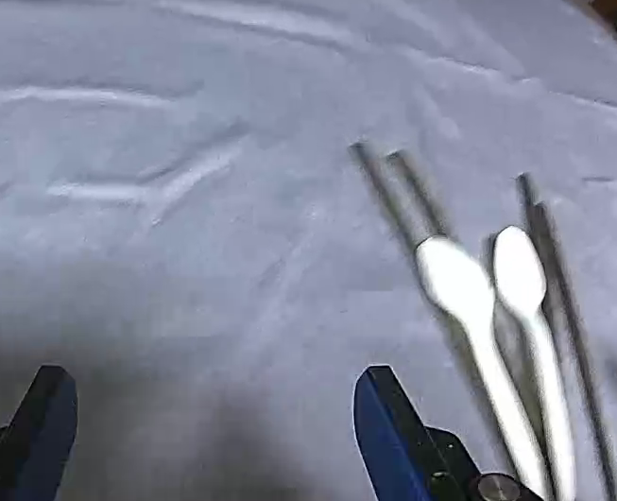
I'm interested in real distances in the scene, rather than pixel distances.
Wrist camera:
Can you estimate how far point <338, 108> is from point <468, 23>?
23.6 centimetres
Is point <338, 108> out past 80 centimetres from the camera?
no
Between point <468, 23> and point <290, 118>, which is at greater depth?
point <468, 23>
How far from the camera would you say point <439, 250> is?
28.1 centimetres
I'd like to know the distance between point <158, 246> and point <439, 250>.
13.5 centimetres
What is the distance between the camera and point <274, 172>?
28.6 centimetres
Please report the distance between the lens and point <158, 246>.
23.7 centimetres
Tell me the distance from the viewpoint to point <74, 466>.
17.0 centimetres
